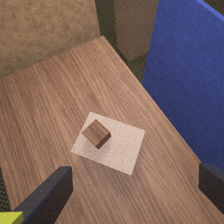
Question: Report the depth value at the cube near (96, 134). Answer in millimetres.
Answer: From the lens, the cube near (96, 134) is about 309 mm away.

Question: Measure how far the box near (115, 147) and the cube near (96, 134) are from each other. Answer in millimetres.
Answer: Measured in 3D, the distance from the box near (115, 147) to the cube near (96, 134) is 67 mm.

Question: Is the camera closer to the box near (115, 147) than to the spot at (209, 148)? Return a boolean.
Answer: true

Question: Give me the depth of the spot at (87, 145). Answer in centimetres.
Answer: In camera coordinates, the spot at (87, 145) has a depth of 34.8 cm.

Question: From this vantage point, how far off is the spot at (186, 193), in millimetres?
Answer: The depth of the spot at (186, 193) is 340 mm.

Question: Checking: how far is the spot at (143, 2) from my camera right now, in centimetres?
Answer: From the lens, the spot at (143, 2) is about 114.1 cm away.

